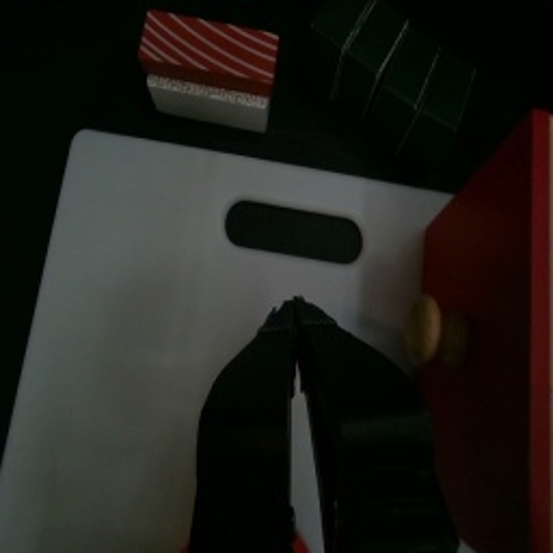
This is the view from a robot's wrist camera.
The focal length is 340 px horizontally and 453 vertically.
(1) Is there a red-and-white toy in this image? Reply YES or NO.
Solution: YES
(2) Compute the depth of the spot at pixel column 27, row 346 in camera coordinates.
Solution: I'd say 19.2 cm.
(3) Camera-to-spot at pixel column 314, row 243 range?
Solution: 21.3 cm or so.
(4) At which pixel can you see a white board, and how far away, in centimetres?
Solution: column 154, row 284, 20.1 cm
